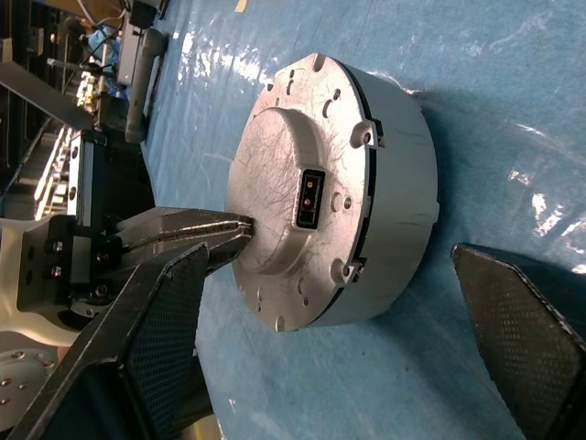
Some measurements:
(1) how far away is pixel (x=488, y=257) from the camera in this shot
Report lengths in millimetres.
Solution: Estimated at 81mm.
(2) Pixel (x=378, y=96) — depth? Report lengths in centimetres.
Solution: Looks like 9.6cm.
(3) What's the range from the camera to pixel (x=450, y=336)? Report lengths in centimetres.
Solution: It's 10.2cm away.
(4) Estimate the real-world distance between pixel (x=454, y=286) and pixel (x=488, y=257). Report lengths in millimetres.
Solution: That's roughly 25mm.
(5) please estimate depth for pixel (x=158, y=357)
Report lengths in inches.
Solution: Approximately 2.6in.
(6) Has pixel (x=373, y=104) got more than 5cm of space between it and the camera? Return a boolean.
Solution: true
